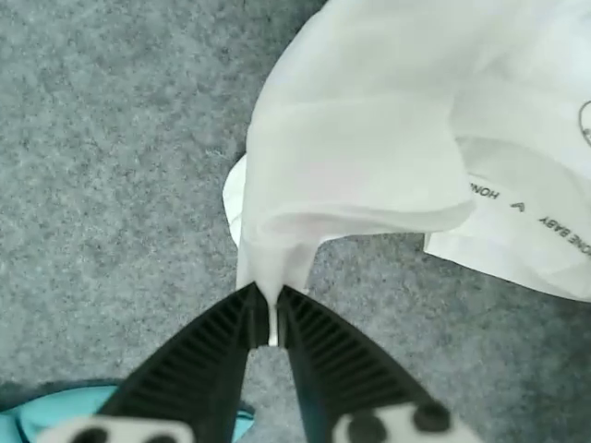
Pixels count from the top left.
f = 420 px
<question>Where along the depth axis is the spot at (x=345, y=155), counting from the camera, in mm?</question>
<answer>~157 mm</answer>
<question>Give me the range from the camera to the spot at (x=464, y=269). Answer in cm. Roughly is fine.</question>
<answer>~19 cm</answer>
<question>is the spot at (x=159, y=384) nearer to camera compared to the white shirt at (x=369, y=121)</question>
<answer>Yes</answer>
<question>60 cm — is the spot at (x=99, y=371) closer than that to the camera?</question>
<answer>Yes</answer>
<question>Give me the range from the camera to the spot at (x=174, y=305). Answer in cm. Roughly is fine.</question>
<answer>~22 cm</answer>
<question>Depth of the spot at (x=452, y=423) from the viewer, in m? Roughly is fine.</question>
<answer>~0.07 m</answer>
